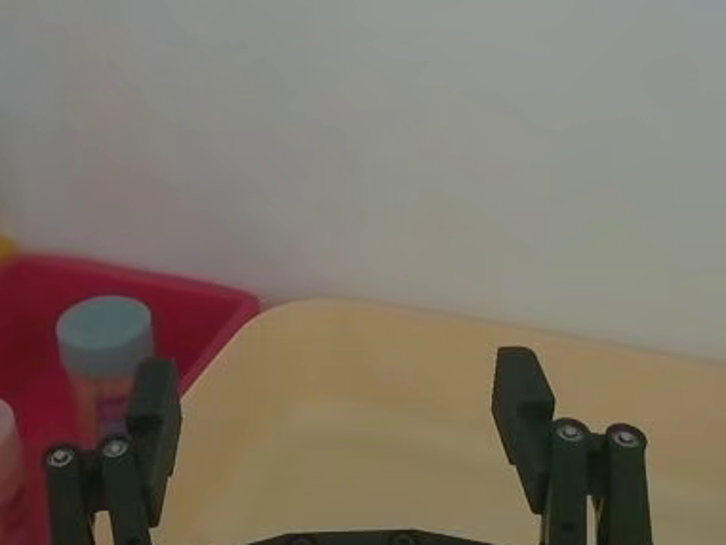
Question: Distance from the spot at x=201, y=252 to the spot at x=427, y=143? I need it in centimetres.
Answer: That's roughly 16.1 cm.

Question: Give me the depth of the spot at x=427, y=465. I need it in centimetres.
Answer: Close to 42.3 cm.

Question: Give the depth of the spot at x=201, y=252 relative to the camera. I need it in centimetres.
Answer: The depth is 46.1 cm.

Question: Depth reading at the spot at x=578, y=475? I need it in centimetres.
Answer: Depth: 14.8 cm.

